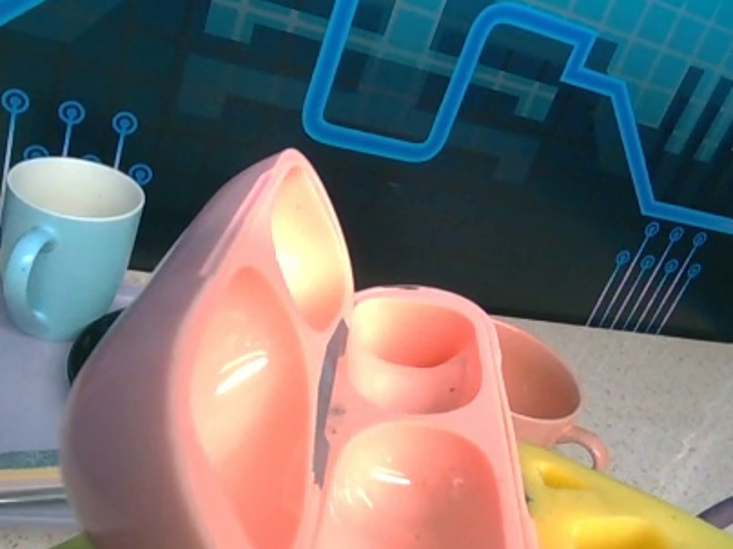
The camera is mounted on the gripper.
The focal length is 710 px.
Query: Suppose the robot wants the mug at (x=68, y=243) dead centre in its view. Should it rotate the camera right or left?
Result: Left.
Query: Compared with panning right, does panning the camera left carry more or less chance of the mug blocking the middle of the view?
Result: More.
